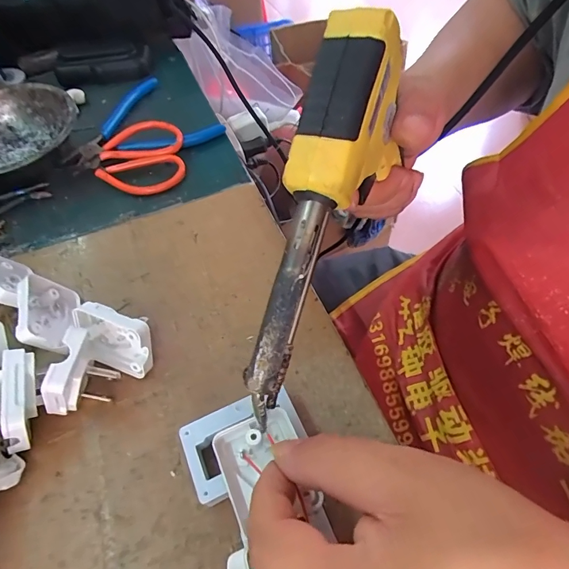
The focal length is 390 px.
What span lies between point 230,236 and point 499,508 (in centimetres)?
23.9

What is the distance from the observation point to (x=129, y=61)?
1.452 feet

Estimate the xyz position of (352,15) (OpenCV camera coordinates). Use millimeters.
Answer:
(28, -111, 160)

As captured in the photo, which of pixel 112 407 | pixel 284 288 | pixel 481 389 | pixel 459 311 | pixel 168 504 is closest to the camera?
pixel 284 288

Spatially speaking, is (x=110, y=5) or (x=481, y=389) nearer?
(x=481, y=389)

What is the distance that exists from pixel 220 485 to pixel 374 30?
0.216 meters

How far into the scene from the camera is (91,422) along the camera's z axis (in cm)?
22.6

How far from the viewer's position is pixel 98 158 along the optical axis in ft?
1.165

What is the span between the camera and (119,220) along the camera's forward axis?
0.325m

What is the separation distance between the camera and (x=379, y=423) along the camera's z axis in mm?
220

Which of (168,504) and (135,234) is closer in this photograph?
(168,504)

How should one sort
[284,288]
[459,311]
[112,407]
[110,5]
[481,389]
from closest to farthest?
[284,288], [112,407], [481,389], [459,311], [110,5]

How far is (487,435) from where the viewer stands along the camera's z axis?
0.854 feet

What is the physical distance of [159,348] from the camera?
252 millimetres

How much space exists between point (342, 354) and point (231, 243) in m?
0.123

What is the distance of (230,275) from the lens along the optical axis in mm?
285

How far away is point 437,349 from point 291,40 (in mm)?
1253

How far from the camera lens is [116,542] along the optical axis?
192mm

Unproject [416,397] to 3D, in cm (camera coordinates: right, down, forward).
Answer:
(10.8, 9.2, 31.7)

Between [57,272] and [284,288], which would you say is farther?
[57,272]

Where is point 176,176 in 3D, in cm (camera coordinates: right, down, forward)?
(-9.5, -9.5, 34.2)

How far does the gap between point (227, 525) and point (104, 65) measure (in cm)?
48.1

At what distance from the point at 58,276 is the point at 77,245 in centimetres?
3.0
